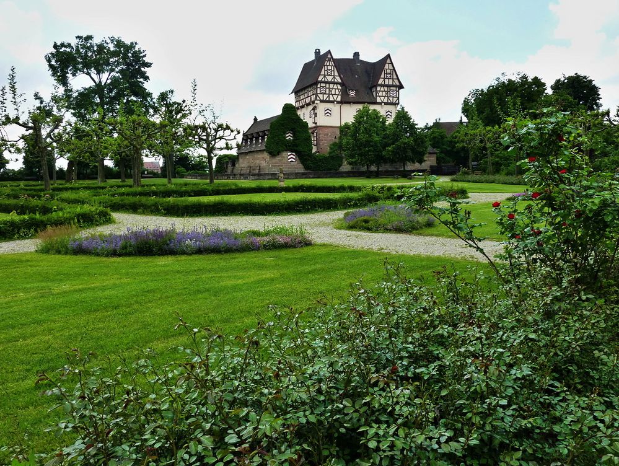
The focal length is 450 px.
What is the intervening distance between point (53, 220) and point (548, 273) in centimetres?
1387

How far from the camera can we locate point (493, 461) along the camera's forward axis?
2.27 metres

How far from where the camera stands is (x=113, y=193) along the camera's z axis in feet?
77.0

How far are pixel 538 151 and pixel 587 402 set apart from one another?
2.28 meters

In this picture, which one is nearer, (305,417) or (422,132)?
(305,417)

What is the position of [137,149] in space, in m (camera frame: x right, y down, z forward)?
(-12.20, -5.90, 31.66)

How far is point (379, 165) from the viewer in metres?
50.2

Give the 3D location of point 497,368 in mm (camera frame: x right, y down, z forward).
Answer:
(902, 651, 2148)

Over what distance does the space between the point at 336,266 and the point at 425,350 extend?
17.2 ft

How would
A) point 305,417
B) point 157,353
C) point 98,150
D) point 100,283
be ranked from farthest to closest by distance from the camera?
point 98,150, point 100,283, point 157,353, point 305,417

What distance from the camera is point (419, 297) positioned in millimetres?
3434

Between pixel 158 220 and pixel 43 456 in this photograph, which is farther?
pixel 158 220

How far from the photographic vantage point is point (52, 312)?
5816 millimetres

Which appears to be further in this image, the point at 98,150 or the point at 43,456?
the point at 98,150

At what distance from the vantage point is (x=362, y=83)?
6031cm

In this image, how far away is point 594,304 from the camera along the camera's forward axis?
3.38 meters

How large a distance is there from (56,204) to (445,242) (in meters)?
14.5

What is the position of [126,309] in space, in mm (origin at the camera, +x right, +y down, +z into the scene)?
(-2399, 1001, 5848)

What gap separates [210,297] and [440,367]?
4.09 metres

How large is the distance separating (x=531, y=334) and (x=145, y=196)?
2330cm

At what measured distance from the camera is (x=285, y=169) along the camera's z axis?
5181cm

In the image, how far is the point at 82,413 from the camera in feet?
7.10

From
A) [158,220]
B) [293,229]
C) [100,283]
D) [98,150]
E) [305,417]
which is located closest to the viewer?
[305,417]
